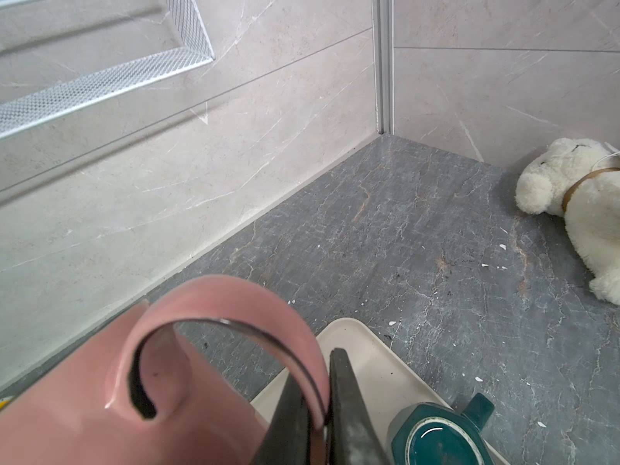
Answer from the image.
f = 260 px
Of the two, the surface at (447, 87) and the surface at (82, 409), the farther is the surface at (447, 87).
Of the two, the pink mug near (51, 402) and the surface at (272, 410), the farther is the surface at (272, 410).
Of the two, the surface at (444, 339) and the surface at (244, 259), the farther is the surface at (244, 259).
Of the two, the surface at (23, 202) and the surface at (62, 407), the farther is the surface at (23, 202).
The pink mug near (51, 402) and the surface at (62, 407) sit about 4 millimetres from each other.
